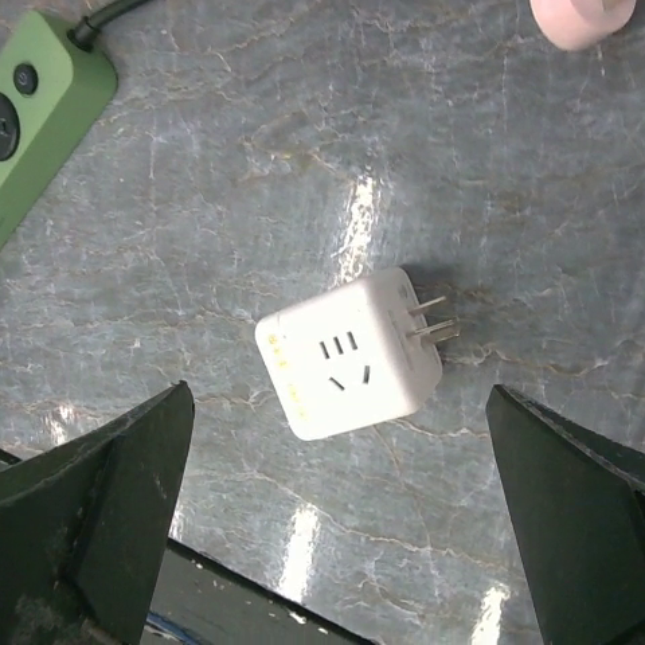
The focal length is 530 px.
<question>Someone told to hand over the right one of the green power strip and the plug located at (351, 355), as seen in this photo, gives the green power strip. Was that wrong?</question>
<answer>Yes.</answer>
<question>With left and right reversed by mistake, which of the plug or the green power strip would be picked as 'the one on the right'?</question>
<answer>The green power strip.</answer>
